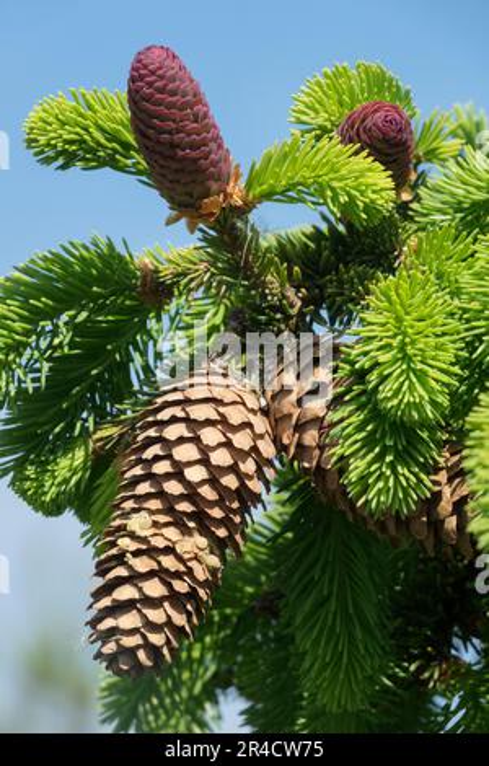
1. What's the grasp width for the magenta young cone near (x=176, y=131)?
2.5 cm
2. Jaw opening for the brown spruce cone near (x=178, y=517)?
4.1 cm
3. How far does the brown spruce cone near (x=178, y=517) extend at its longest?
9.9 cm
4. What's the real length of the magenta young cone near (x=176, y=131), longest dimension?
5.4 cm
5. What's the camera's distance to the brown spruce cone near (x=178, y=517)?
61.4 cm
